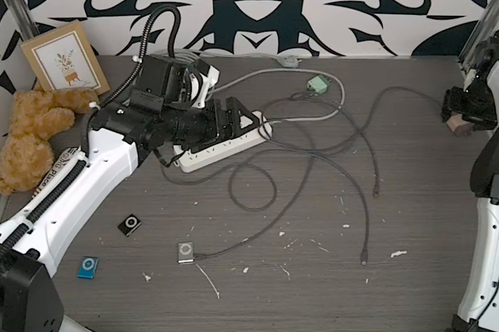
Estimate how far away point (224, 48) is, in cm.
125.4
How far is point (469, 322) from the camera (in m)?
0.67
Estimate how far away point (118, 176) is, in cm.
54.8
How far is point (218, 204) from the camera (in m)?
0.96
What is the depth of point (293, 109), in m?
1.11
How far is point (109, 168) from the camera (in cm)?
52.2
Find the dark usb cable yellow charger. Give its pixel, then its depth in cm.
(316, 153), 103.0 cm
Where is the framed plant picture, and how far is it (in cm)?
(62, 58), 107.0 cm
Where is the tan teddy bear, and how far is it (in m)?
(38, 116), 0.988 m
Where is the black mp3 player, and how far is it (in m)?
(130, 223), 0.918 m
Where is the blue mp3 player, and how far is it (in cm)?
(88, 266), 86.7 cm
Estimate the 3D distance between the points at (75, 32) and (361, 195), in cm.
75.5
